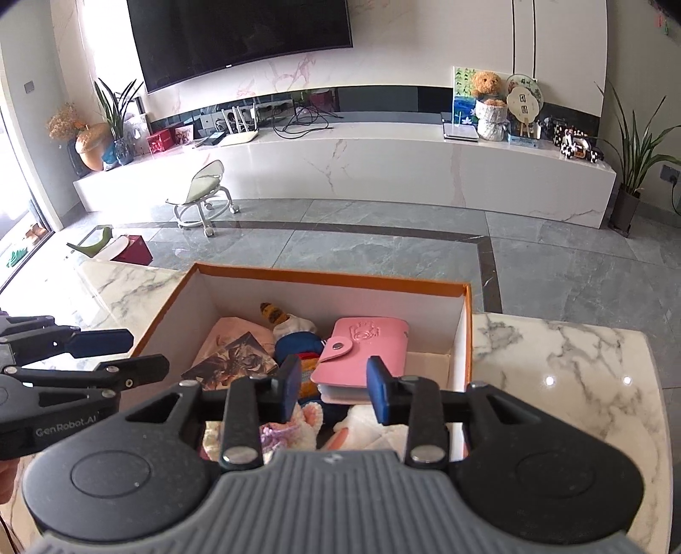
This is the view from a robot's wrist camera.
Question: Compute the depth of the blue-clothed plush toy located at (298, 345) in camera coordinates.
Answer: 315 mm

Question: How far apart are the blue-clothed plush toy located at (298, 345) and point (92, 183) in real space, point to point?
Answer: 2351 mm

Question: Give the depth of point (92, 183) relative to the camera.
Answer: 1711 mm

